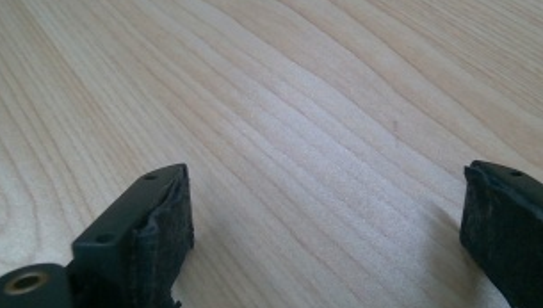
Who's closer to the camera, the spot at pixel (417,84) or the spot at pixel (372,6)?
the spot at pixel (417,84)

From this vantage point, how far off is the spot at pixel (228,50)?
around 14.0 cm

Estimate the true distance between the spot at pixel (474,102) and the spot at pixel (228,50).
around 8.6 cm

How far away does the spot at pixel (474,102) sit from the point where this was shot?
around 12.4 cm

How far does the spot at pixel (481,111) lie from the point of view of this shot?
around 12.3 cm

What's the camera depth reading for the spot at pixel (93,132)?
around 12.4 cm

